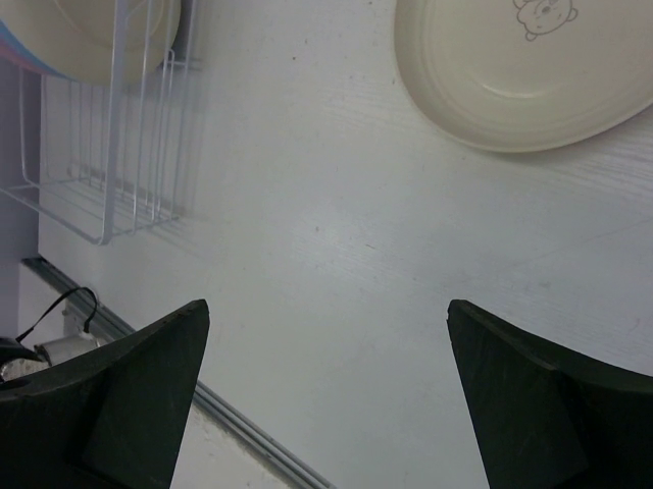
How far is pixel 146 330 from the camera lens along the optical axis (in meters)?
0.111

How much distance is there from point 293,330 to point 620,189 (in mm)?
323

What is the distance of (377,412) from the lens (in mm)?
396

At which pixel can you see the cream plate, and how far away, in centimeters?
(531,71), 26.1 centimeters

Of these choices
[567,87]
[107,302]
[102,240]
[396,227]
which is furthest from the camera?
[107,302]

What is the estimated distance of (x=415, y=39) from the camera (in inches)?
11.92

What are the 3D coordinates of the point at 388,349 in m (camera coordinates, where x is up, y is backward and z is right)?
(-0.098, -0.381, 0.054)

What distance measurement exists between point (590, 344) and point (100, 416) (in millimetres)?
316

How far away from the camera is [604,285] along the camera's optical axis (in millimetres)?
280

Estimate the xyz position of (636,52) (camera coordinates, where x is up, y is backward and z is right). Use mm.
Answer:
(110, -225, 172)

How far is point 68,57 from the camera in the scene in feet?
1.244

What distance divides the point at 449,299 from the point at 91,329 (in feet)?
2.029

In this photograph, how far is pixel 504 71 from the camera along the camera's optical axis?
0.272m

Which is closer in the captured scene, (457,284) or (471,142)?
(471,142)

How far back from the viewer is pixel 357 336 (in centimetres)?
39.9

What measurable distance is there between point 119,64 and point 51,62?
0.063 meters

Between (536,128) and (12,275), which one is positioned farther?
(12,275)

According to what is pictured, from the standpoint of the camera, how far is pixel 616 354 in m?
0.280
